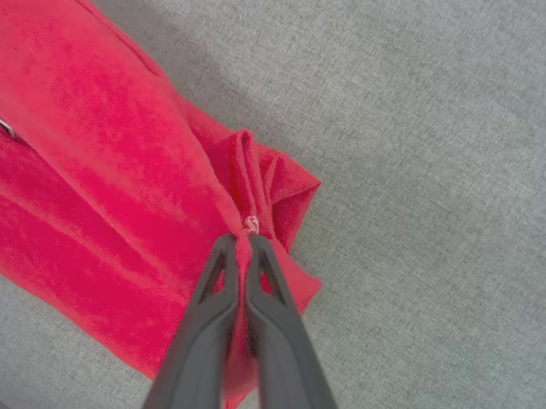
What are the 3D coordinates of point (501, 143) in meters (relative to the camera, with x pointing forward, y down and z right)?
(0.180, -0.028, 0.103)

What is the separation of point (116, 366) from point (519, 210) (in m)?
0.21

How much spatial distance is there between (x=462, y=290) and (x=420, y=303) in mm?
20

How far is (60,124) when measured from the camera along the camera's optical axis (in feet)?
0.42

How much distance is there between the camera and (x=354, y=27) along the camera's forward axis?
181 millimetres

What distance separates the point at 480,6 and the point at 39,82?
0.640 feet

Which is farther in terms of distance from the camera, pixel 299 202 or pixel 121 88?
pixel 299 202

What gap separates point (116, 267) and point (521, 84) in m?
0.20

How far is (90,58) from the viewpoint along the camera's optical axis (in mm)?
130

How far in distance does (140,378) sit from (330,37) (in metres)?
0.19

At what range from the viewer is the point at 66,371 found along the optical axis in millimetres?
188

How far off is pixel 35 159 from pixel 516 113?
0.730 ft

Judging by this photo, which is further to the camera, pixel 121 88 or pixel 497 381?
pixel 497 381

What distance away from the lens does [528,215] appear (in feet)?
0.59

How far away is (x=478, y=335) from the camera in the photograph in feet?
0.58

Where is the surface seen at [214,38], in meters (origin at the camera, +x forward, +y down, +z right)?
(0.179, -0.080, -0.028)

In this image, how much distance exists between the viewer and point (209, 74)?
17.9 cm

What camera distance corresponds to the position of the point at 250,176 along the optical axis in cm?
14.8

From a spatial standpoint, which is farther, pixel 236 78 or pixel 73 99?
pixel 236 78

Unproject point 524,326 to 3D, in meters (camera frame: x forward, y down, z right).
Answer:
(0.179, 0.055, 0.114)

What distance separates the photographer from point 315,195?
178 millimetres
